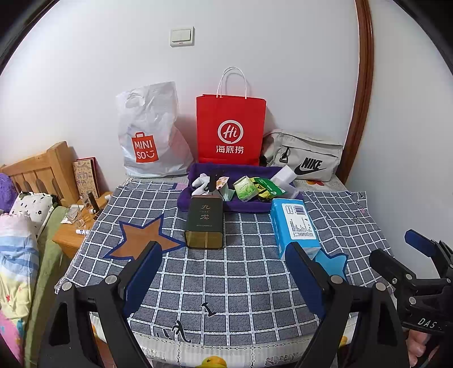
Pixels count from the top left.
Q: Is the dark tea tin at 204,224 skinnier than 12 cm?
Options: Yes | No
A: Yes
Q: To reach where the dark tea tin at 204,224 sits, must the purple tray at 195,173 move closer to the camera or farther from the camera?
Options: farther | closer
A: closer
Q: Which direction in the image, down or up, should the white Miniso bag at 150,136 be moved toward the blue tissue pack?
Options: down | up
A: down
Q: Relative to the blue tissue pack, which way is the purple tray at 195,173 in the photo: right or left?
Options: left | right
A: left
